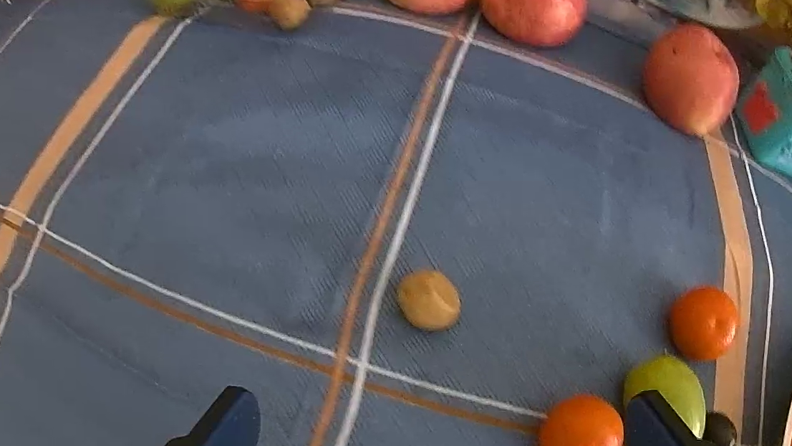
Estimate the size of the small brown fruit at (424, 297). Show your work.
Real size ≈ 3.0 cm
Endpoints: (403, 276), (453, 325)
Size in pixels = √((453 - 403)² + (325 - 276)²) = 70 px
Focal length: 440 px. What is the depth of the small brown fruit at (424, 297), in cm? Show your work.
Depth = focal length × real size / size in pixels = 440 × 3.0 / 70 = 18.9 cm
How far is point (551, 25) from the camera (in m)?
0.264
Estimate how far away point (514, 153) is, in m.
0.242
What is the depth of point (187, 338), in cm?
17.5
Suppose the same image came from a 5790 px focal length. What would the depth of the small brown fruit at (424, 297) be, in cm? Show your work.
Depth = focal length × real size / size in pixels = 5790 × 3.0 / 70 = 248.1 cm
